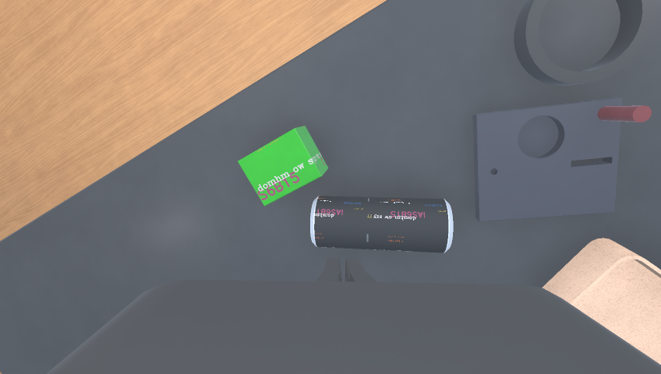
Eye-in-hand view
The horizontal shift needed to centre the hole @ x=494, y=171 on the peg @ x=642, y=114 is 10.3 centimeters.
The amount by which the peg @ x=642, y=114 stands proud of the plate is 4.1 centimeters.
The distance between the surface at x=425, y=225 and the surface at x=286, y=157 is 14.4 centimeters.
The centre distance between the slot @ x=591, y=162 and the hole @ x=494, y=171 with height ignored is 8.5 centimeters.
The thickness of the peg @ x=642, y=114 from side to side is 1.3 centimeters.
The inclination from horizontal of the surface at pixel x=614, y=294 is 0 deg.
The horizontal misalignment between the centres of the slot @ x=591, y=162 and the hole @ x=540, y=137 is 5.2 centimeters.
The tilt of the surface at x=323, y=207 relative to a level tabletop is 51 deg.
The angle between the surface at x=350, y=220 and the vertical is 65 deg.
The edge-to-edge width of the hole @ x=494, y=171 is 0.6 centimeters.
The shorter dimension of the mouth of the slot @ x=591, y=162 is 0.6 centimeters.
